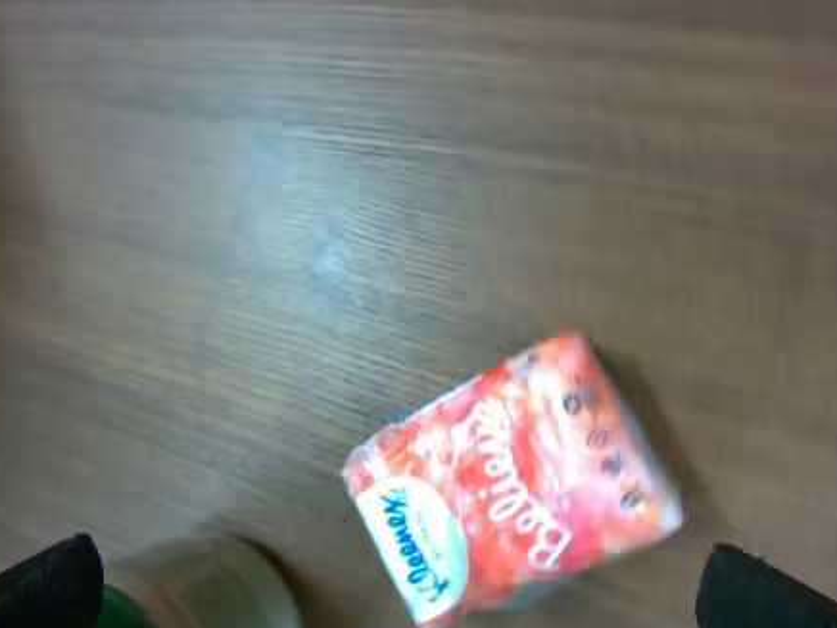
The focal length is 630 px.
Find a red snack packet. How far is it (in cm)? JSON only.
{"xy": [513, 479], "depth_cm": 15.1}
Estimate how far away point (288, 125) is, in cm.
21.4
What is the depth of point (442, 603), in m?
0.15
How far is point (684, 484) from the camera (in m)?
0.17
